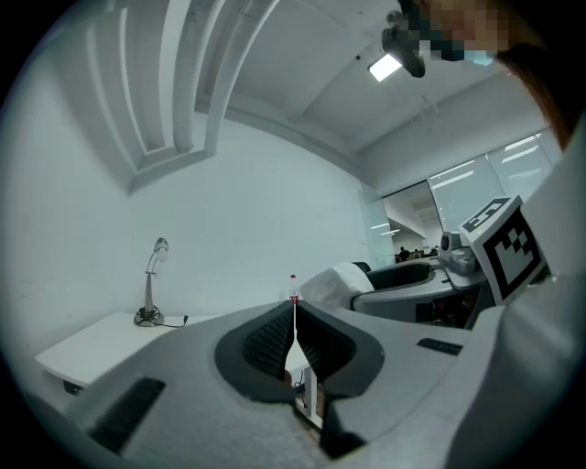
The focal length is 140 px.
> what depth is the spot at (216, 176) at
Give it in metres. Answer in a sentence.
The spot at (216, 176) sits about 0.900 m away.
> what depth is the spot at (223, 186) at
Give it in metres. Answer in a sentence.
The spot at (223, 186) sits about 0.917 m away.
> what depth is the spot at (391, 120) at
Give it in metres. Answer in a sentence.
The spot at (391, 120) sits about 1.778 m away.
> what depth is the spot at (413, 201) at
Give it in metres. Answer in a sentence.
The spot at (413, 201) sits about 3.195 m away.
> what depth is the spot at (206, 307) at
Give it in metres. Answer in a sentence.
The spot at (206, 307) sits about 0.692 m away.
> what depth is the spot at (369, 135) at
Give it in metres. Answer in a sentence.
The spot at (369, 135) sits about 2.177 m away.
